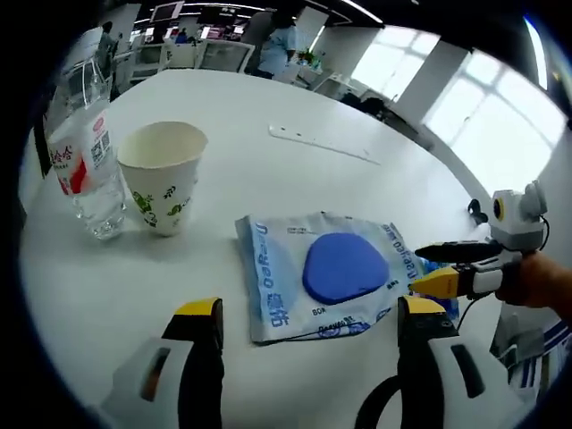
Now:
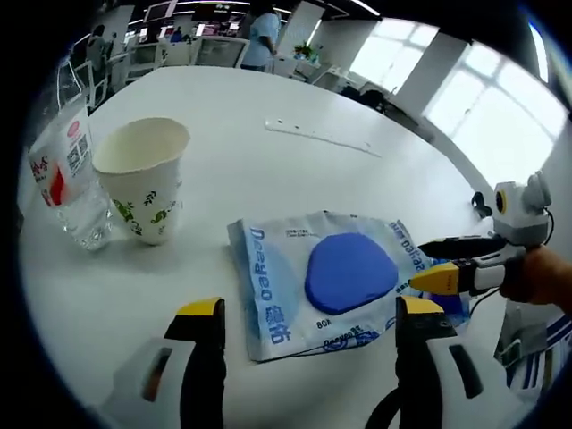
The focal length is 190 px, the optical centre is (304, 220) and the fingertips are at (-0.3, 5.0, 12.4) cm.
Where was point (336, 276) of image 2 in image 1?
[331, 270]
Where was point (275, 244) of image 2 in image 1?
[277, 239]
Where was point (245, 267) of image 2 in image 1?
[250, 257]
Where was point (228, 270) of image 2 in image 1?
[234, 261]
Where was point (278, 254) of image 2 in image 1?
[279, 248]
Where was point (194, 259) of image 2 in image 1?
[204, 250]
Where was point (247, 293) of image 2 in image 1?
[251, 281]
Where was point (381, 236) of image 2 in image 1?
[375, 237]
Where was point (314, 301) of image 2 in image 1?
[310, 291]
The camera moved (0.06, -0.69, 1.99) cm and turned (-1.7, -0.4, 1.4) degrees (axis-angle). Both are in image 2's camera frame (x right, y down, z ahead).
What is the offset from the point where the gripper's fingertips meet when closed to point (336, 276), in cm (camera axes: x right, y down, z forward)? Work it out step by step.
Same point in image 1: (331, 270)
Lens distortion: small
With the camera's turn undone = (331, 270) rotated by (1.7, 0.4, -1.4) degrees = (333, 263)
Disparity in y = 263 - 276 = -13 px
Pixels from centre = 263 - 220 = 43 px
Depth = (focal length · move down - pixels from centre · move ahead) / disparity = (190 · (-0.69) - 43 · 1.99) / (-13) = (-131.1 - 85.57) / (-13) = -216.67 / (-13) = 16.7 cm
Right of the camera ≈ 2.9 cm
Down from the camera ≈ 5.1 cm
From the fingertips = (right, down, depth) - fingertips = (2.9, 5.1, 16.7) - (-0.3, 5.0, 12.4) = (3.2, 0.1, 4.3) cm
Would the fingertips close on that exact spot? no
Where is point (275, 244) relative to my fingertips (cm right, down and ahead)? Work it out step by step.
Same point in image 1: (277, 239)
Lens distortion: small
With the camera's turn undone = (277, 239) rotated by (1.7, 0.4, -1.4) degrees = (279, 234)
Disparity in y = 234 - 244 = -10 px
Pixels from centre = 234 - 220 = 14 px
Depth = (focal length · move down - pixels from centre · move ahead) / disparity = (190 · (-0.69) - 14 · 1.99) / (-10) = (-131.1 - 27.86) / (-10) = -158.96 / (-10) = 15.9 cm
Right of the camera = (x - centre x) · depth / focal length = (275 - 304) · 15.9 / 190 = -2.4 cm
Down from the camera = (y - centre y) · depth / focal length = (244 - 220) · 15.9 / 190 = 2.0 cm
From the fingertips = (right, down, depth) - fingertips = (-2.4, 2.0, 15.9) - (-0.3, 5.0, 12.4) = (-2.1, -3.0, 3.5) cm
Would the fingertips close on that exact spot? no
